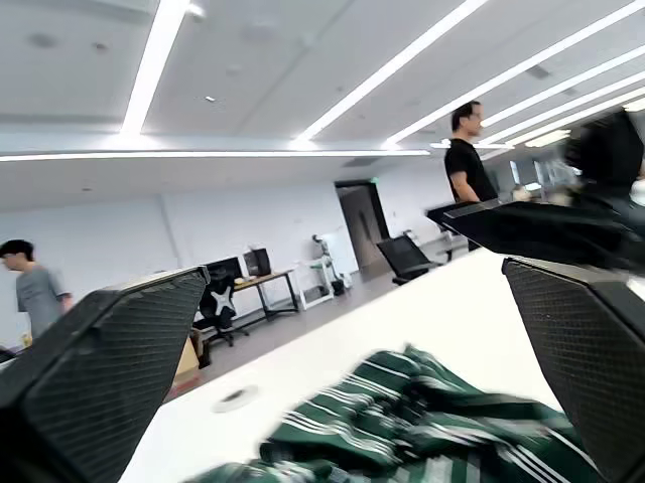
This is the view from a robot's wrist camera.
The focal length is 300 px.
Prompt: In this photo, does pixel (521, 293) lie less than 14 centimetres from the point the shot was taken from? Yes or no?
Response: yes

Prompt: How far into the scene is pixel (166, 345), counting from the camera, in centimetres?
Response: 7.4 centimetres

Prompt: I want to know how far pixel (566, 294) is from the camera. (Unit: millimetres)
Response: 68 millimetres

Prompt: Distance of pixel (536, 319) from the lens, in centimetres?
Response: 8.2 centimetres

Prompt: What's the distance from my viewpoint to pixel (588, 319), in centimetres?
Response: 6.3 centimetres

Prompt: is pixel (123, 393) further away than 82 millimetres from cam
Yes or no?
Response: no

